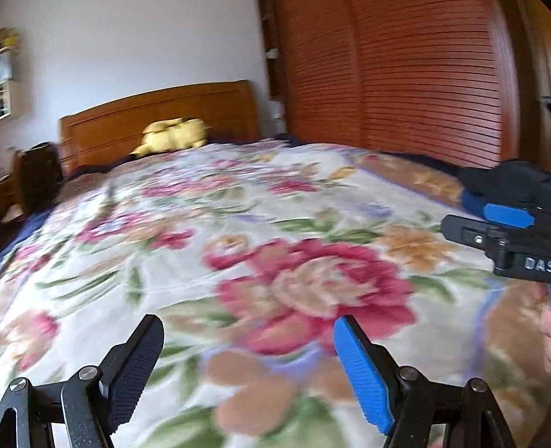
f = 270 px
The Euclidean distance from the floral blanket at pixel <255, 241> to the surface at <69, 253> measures four hundred twenty-nine millimetres.
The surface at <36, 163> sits nine hundred twenty-two millimetres from the camera.
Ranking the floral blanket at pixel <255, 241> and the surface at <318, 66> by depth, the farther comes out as the surface at <318, 66>.
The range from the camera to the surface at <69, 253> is four hundred seventy-seven millimetres.
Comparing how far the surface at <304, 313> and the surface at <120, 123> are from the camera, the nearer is the surface at <304, 313>.
